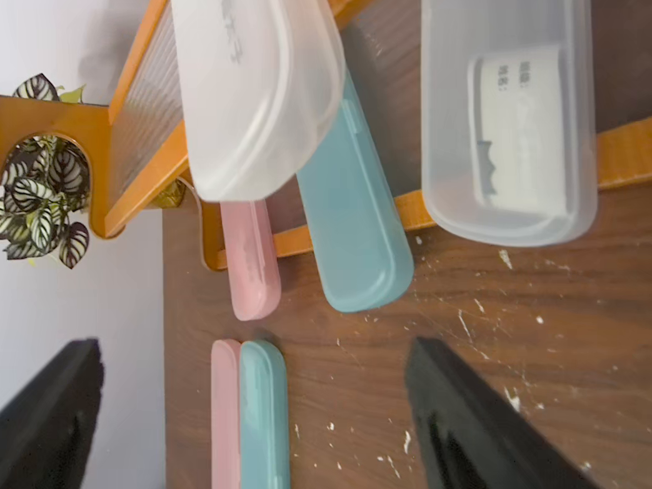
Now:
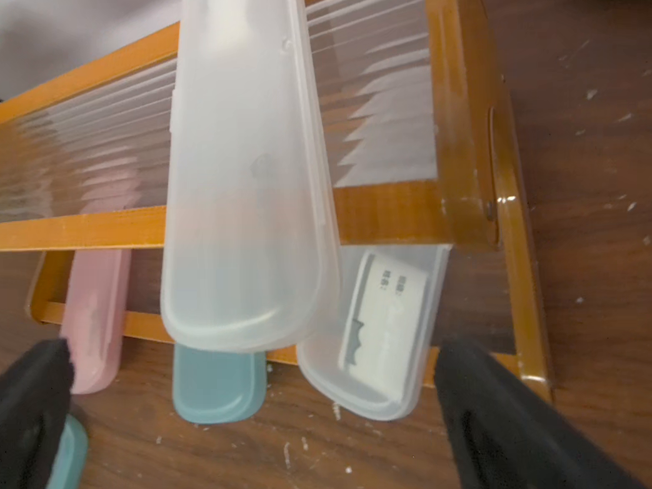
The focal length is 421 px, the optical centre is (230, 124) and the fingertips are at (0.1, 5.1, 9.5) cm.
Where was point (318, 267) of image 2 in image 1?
[280, 36]
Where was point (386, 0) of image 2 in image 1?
out of view
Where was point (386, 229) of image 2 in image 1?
out of view
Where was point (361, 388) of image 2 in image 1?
[512, 216]
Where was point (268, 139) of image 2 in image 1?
out of view
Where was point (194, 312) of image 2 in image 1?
[208, 158]
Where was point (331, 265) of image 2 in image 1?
[304, 28]
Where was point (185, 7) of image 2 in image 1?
out of view
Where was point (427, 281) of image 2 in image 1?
[560, 52]
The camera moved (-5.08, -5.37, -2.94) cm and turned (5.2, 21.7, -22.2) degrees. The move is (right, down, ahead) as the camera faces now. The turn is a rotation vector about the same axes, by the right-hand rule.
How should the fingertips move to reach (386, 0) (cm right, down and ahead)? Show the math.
In image 1: out of view, so can't triangulate
Depth by eye ≈ 18.4 cm
Right of the camera ≈ 6.8 cm
Down from the camera ≈ -5.1 cm
Offset = (right, down, depth) − fingertips = (6.8, -5.1, 18.4) − (0.1, 5.1, 9.5) = (6.7, -10.2, 8.9) cm
Would closing now pinch that exact spot? no
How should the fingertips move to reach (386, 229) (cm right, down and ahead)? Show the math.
In image 1: out of view, so can't triangulate
Depth by eye ≈ 14.1 cm
Right of the camera ≈ 5.2 cm
Down from the camera ≈ 3.3 cm
Offset = (right, down, depth) − fingertips = (5.2, 3.3, 14.1) − (0.1, 5.1, 9.5) = (5.1, -1.8, 4.6) cm
Would closing now pinch that exact spot? no
